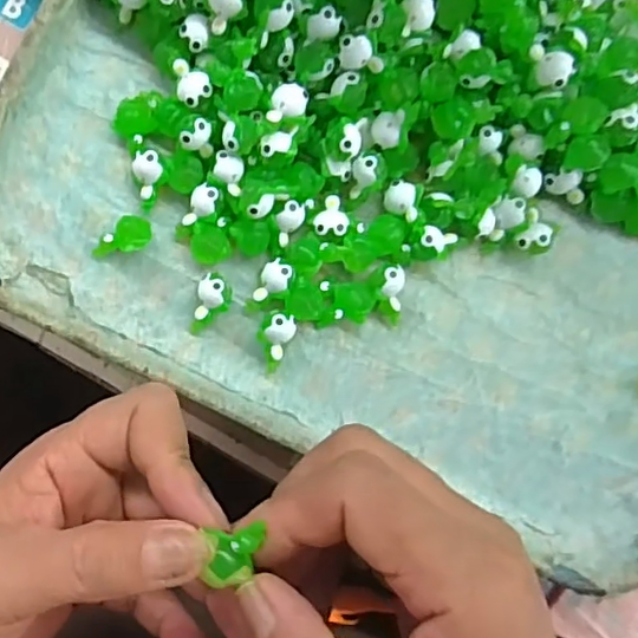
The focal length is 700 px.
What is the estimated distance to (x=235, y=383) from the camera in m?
0.302

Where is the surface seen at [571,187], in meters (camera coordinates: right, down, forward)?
(0.103, -0.055, 0.336)

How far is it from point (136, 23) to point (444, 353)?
0.200m

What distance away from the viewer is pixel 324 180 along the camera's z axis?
31.4cm

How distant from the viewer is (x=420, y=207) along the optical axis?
320 millimetres

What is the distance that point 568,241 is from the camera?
34.7cm

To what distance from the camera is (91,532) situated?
0.195m

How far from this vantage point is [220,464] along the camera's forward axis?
31.8 cm

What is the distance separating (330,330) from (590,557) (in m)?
0.147

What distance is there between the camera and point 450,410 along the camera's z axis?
0.324 meters

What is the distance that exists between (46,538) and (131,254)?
0.463 ft

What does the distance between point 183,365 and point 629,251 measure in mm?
207

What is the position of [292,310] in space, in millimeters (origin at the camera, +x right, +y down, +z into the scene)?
(-15, -3, 303)

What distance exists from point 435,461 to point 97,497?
0.509ft

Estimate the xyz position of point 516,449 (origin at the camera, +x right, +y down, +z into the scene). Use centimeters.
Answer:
(8.3, 5.9, 32.9)

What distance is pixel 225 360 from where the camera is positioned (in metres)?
0.303

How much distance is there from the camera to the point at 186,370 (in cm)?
29.2
